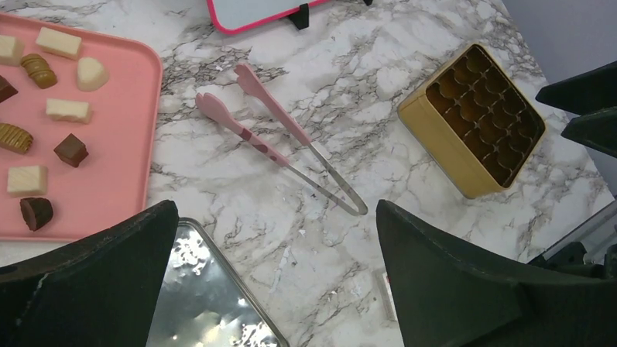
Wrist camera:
Query: To bring the pink tray seen at (96, 192) to the middle of the view, should the viewport pan right or left?
Result: Left
Query: If the camera pans steadily, which direction, left or right, keeps the pink tray seen at (96, 192) in view the longest?
Result: Left
